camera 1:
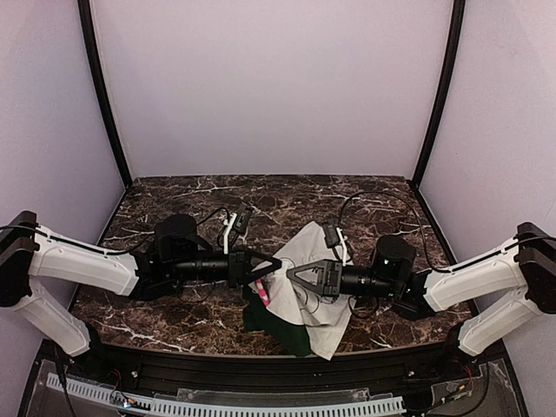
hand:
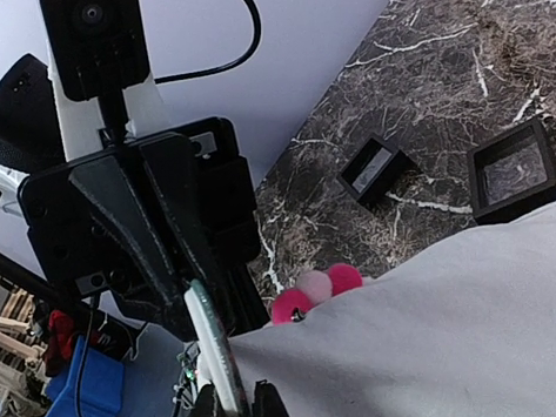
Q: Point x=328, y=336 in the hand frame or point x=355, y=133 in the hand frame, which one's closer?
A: point x=328, y=336 in the hand frame
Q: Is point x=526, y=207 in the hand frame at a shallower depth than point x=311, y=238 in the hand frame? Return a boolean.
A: true
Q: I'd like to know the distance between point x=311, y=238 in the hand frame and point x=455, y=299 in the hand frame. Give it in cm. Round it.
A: 27 centimetres
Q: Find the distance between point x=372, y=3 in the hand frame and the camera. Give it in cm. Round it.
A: 70 centimetres
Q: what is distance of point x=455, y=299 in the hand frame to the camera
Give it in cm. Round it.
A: 21 centimetres
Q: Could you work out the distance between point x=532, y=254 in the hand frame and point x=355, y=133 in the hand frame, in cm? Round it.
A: 34 centimetres
